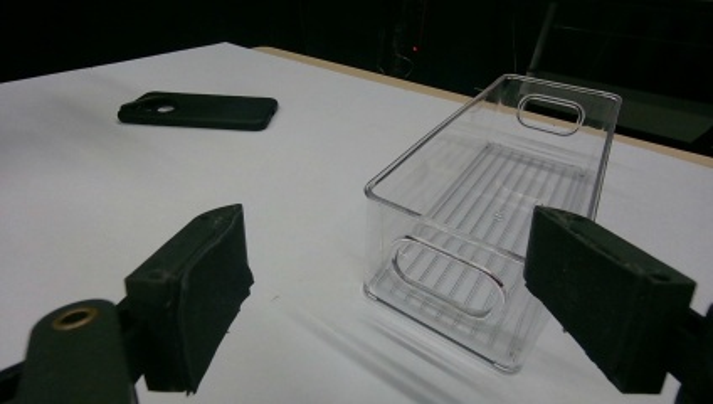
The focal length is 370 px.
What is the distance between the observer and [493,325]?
0.564 feet

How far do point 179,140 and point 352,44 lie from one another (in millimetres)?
1574

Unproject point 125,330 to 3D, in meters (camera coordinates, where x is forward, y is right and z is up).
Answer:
(0.061, -0.039, -0.022)

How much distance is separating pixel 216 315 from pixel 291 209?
0.689 ft

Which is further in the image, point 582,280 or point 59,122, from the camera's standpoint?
point 59,122

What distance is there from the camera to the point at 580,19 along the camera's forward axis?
1.453 meters

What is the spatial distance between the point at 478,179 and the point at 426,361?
7.46 inches

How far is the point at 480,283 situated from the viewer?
226mm

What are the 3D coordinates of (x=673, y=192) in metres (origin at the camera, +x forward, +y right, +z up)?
(0.325, 0.286, 0.009)

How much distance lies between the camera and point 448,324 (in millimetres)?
195

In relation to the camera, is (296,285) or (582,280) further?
(296,285)

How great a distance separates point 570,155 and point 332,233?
25.5 centimetres

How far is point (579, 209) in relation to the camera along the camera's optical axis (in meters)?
0.293

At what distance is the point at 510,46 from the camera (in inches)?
67.33

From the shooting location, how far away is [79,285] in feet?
0.707

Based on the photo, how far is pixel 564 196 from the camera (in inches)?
12.18

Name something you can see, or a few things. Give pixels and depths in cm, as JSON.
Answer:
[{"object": "case", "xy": [197, 110], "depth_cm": 40.9}]
